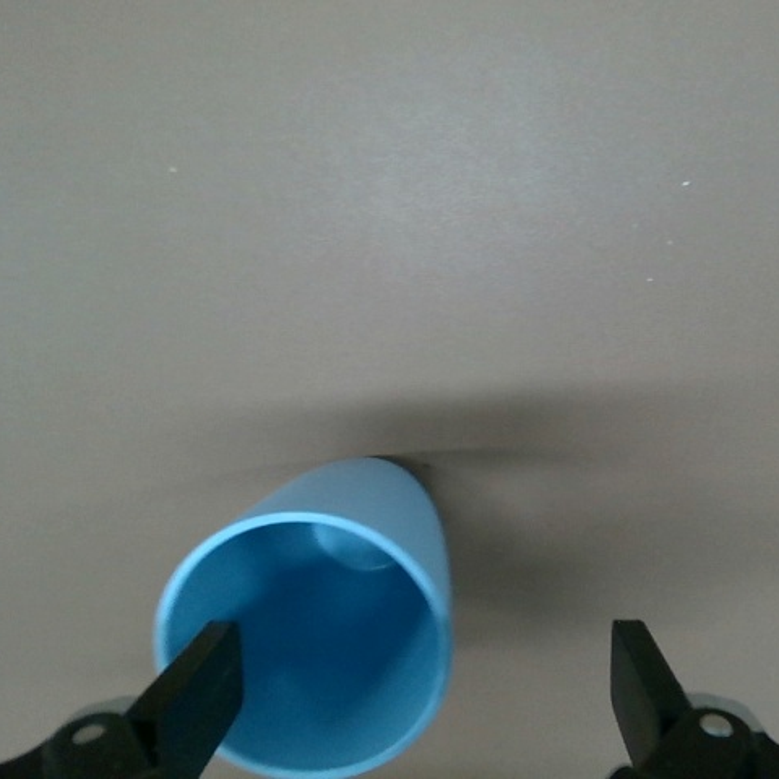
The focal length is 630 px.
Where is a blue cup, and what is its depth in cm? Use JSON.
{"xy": [330, 575], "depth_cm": 24.6}
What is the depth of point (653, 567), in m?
0.263
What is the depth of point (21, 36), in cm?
22.4
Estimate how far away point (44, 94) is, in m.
0.228
